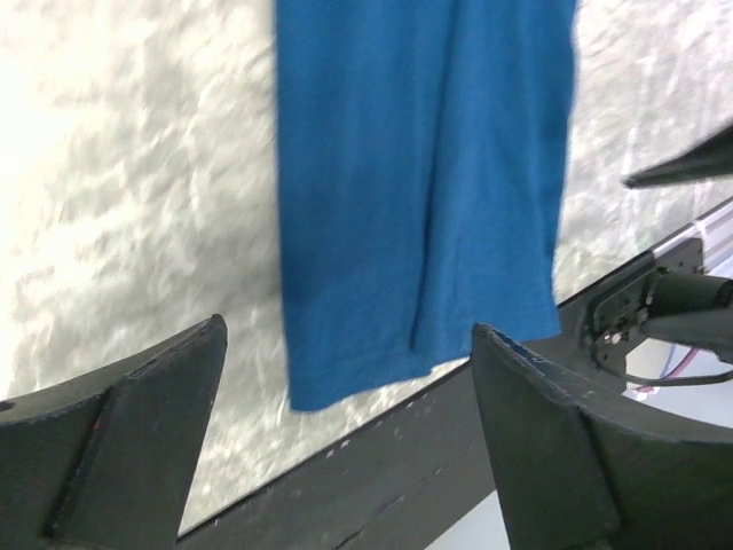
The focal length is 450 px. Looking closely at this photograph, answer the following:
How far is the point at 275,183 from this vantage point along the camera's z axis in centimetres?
23.7

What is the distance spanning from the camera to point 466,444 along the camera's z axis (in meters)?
0.34

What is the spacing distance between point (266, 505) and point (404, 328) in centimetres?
13.3

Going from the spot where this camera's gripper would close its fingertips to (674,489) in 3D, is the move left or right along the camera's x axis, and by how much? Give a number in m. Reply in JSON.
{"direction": "right", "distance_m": 0.043}

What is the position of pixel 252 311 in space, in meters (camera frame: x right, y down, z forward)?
(-0.060, 0.018, 0.240)

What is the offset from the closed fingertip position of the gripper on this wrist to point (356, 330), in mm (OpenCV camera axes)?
(1, 13, 115)

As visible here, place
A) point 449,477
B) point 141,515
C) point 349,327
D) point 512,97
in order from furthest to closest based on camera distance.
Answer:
point 449,477, point 512,97, point 349,327, point 141,515

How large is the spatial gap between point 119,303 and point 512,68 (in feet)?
0.93

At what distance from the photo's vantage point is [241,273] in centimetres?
23.4

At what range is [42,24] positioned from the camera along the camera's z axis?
7.02 inches

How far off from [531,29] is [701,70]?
0.26 m

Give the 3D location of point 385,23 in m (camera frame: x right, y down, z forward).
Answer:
(0.011, -0.141, 0.246)

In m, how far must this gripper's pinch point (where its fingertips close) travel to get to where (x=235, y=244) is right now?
0.11

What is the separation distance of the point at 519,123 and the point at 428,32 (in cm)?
9.3

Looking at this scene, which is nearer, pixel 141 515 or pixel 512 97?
pixel 141 515

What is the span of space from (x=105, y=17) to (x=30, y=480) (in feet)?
0.65

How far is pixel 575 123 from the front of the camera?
356mm

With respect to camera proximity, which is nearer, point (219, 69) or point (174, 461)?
point (174, 461)

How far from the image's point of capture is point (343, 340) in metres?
0.26

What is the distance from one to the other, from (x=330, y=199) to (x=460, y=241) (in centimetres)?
10.0

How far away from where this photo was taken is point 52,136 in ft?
0.61

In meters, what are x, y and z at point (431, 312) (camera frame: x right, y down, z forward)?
(0.041, 0.021, 0.281)

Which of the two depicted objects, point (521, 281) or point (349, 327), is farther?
point (521, 281)

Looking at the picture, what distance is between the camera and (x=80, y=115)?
189 millimetres

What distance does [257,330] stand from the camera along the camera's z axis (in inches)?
9.58

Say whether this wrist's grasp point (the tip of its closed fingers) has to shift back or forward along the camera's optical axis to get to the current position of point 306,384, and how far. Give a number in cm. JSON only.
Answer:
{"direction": "forward", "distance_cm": 10.5}

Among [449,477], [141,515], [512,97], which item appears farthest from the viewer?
[449,477]
